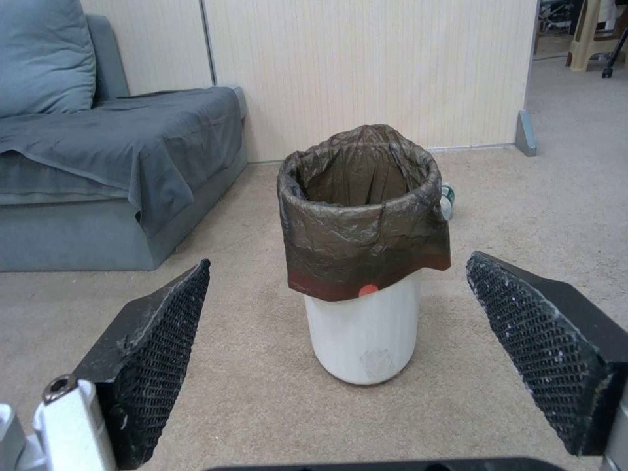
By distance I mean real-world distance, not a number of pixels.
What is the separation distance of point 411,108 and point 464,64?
23.5 cm

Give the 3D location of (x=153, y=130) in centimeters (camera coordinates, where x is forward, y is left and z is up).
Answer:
(87.1, 44.1, 22.4)

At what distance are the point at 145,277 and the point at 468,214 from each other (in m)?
0.949

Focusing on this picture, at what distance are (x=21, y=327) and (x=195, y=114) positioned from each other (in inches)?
25.38

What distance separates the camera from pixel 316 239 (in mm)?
458

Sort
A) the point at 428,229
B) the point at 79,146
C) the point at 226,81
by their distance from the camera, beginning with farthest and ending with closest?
1. the point at 226,81
2. the point at 79,146
3. the point at 428,229

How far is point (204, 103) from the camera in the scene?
114.5 centimetres

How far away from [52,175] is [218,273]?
0.447 meters

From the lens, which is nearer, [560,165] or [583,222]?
[583,222]

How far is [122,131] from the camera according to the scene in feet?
2.792

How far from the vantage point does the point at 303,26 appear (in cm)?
132.3

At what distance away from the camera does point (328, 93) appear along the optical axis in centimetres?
142.6

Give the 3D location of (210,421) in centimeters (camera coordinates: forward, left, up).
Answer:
(51.3, 16.6, -22.2)

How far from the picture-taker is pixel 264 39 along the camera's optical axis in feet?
4.487

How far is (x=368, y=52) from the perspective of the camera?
132.6 cm

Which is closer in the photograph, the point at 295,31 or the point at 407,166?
the point at 407,166

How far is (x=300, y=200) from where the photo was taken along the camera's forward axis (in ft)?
1.545

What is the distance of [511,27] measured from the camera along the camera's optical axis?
3.957 ft

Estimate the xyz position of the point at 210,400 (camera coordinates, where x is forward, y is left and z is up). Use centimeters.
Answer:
(54.4, 17.7, -20.8)

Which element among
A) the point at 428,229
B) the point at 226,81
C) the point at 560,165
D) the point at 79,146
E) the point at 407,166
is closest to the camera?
the point at 428,229

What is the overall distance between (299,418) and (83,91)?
1.279m

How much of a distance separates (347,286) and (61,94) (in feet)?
4.336

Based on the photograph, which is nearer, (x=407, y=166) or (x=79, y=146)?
(x=407, y=166)
